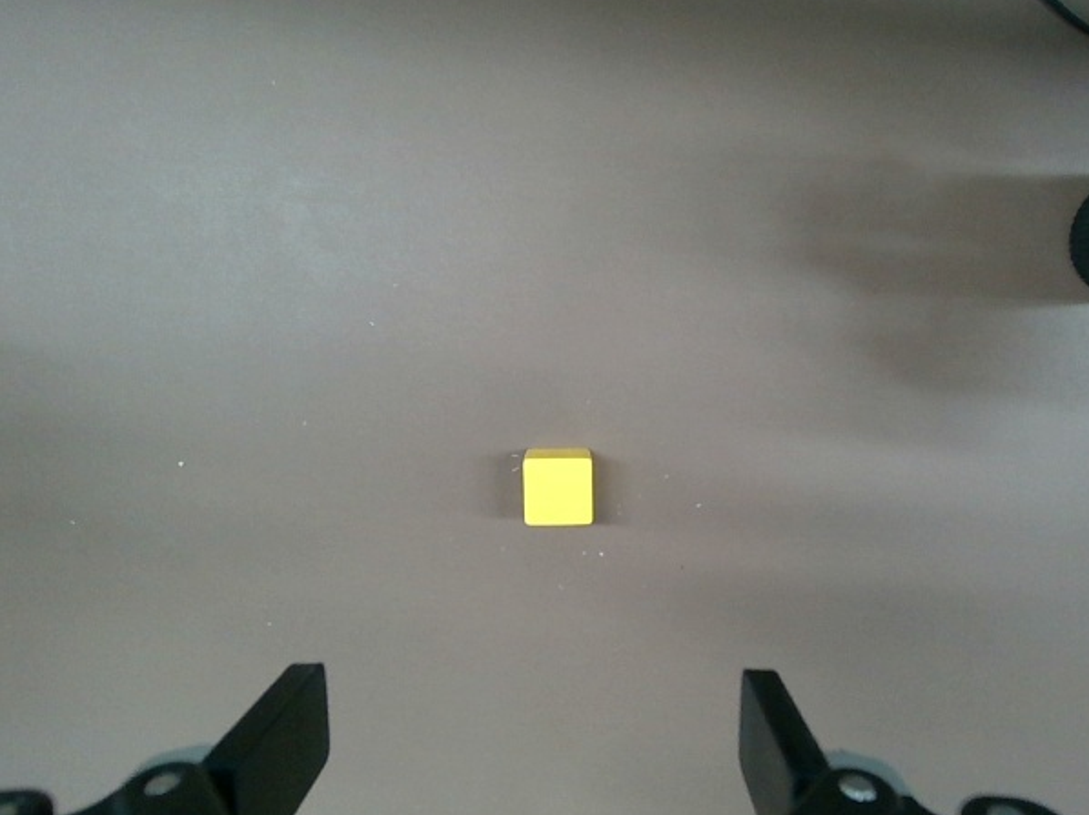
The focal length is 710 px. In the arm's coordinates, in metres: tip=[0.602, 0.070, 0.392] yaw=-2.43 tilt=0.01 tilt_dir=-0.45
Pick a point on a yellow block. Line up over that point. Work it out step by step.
Yellow block: at (556, 473)
Where the gripper would land: (570, 463)
Offset right in the picture ≈ -0.010 m
Offset up in the picture ≈ -0.007 m
Picture right, in the arm's axes = (cos(yaw), sin(yaw)) = (cos(-2.43), sin(-2.43)) = (-0.757, -0.653)
Picture up, in the arm's axes = (-sin(yaw), cos(yaw)) = (0.653, -0.757)
Move = offset right · picture right + offset up · picture up = -0.010 · (-0.757, -0.653) + (-0.007) · (0.653, -0.757) = (0.003, 0.012) m
New position = tip + move = (0.602, 0.070) + (0.003, 0.012) = (0.605, 0.082) m
Distance to move = √(0.003² + 0.012²) = 0.012 m
Lined up before the move (within 0.02 m)? 0.012 < 0.02, so yes
